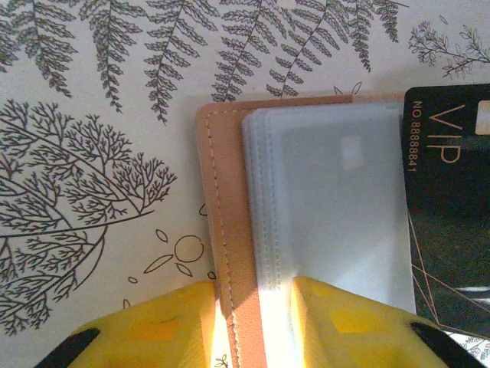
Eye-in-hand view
If the dark credit card at pixel 443,230 were pushed farther away from the gripper in the camera view, which side of the gripper would it end up on, right or left? Answer in JSON. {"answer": "right"}
If the dark credit card at pixel 443,230 were dragged vertically to the bottom of the photo, would the bottom-right quarter contain it? Answer in JSON. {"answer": "yes"}
